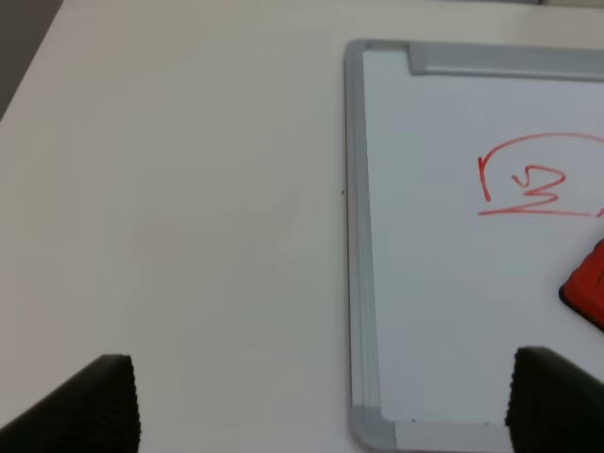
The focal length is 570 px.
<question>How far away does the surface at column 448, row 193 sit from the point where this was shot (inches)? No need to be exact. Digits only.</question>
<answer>18</answer>
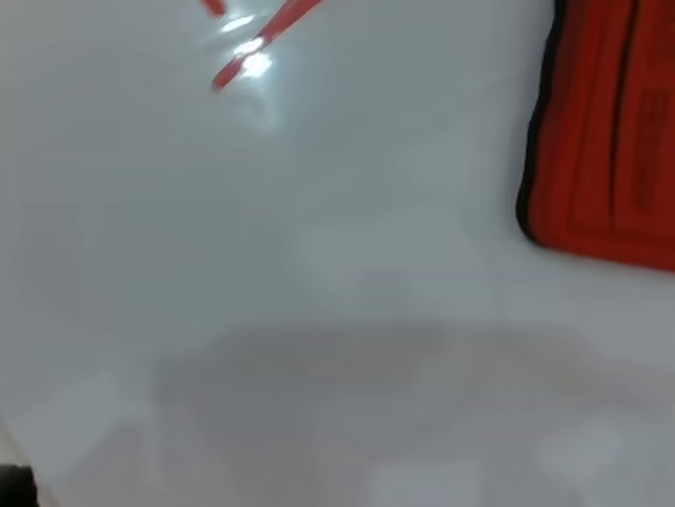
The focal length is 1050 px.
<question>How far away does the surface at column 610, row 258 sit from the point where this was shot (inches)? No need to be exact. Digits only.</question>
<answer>10</answer>
